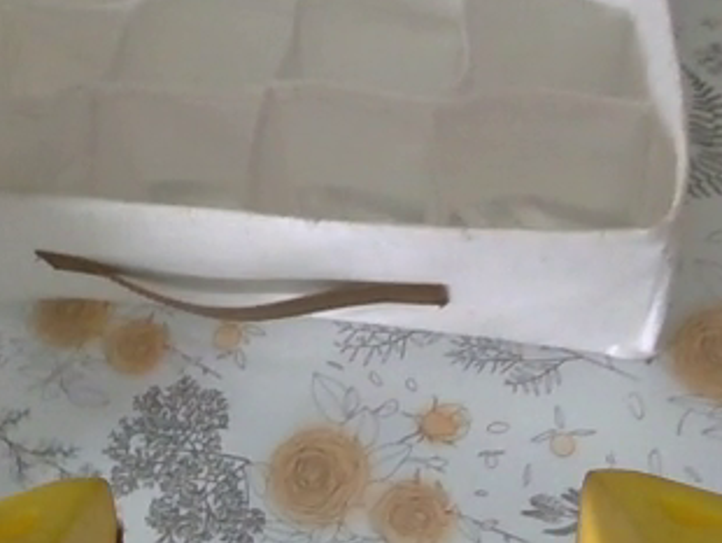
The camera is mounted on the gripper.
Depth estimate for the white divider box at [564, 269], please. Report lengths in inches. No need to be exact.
12 inches

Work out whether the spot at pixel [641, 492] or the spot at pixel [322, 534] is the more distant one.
the spot at pixel [322, 534]

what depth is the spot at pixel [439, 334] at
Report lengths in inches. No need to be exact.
16 inches

